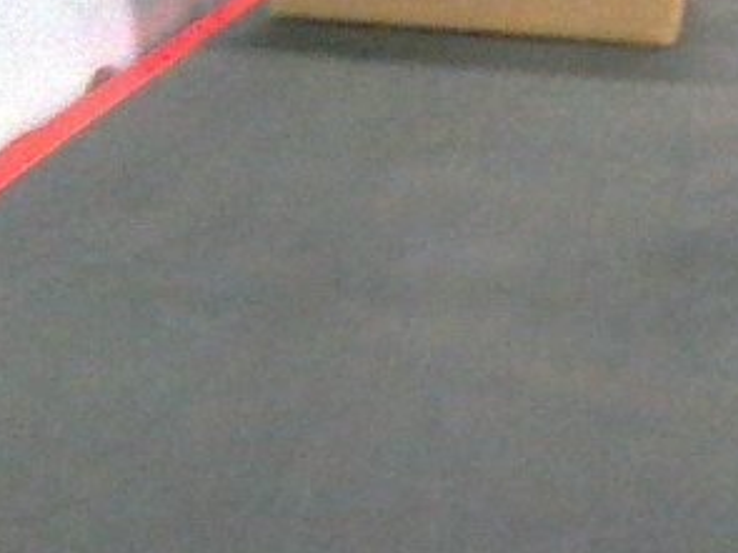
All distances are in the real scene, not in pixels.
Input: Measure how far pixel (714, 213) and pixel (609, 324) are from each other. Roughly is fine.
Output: It comes to 19 cm.
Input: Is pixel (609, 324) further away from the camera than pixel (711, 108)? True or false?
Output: False
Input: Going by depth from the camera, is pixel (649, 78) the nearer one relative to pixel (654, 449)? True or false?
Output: False
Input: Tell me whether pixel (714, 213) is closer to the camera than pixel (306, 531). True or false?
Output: False
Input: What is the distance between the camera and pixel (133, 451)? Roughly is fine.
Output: Pixel (133, 451) sits about 51 cm away.
